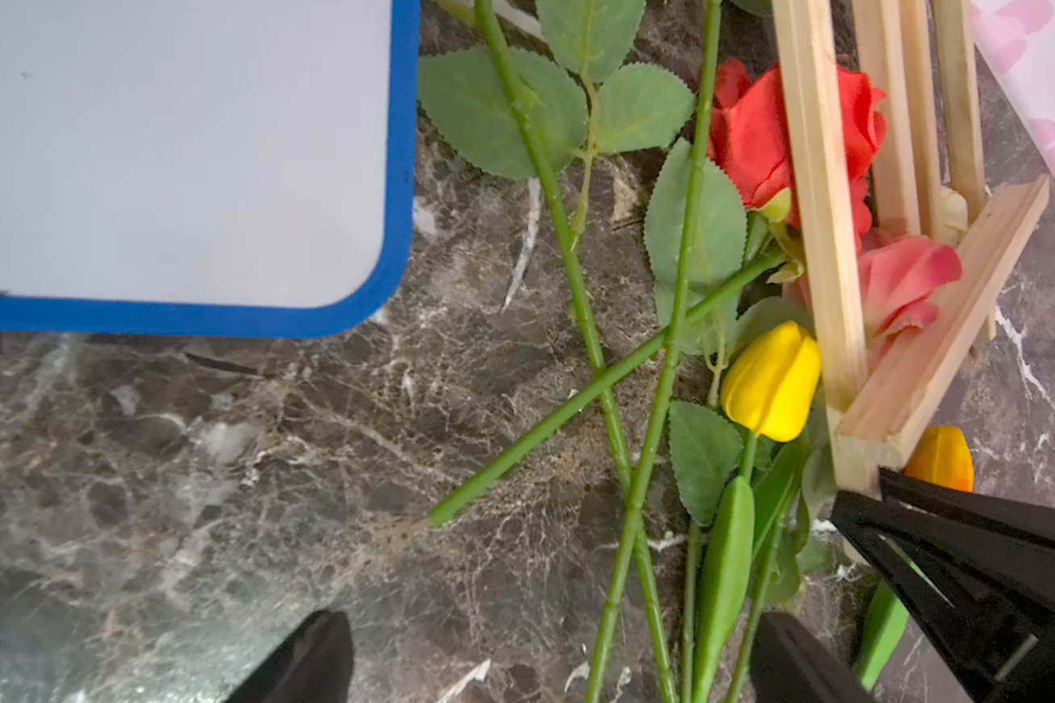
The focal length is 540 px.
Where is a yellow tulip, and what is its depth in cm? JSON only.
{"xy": [773, 377], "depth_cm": 21.5}
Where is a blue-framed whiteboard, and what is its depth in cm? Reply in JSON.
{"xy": [109, 48], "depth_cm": 9.6}
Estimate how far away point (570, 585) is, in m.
0.208
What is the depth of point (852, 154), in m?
0.196
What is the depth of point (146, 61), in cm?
9.8
